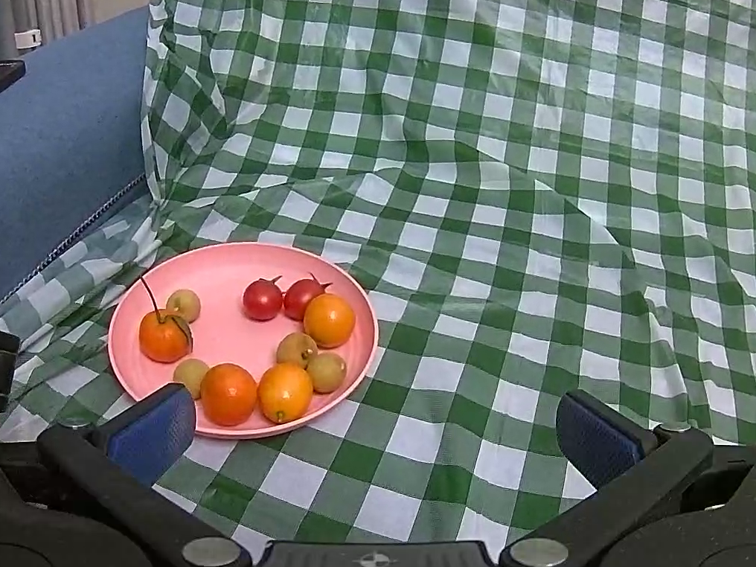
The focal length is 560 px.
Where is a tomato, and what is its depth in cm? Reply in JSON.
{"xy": [285, 388], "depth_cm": 34.1}
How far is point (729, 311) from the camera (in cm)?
46.3
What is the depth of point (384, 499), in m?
0.314
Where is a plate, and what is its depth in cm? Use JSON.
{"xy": [223, 270], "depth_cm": 45.7}
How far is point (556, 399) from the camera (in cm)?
38.2
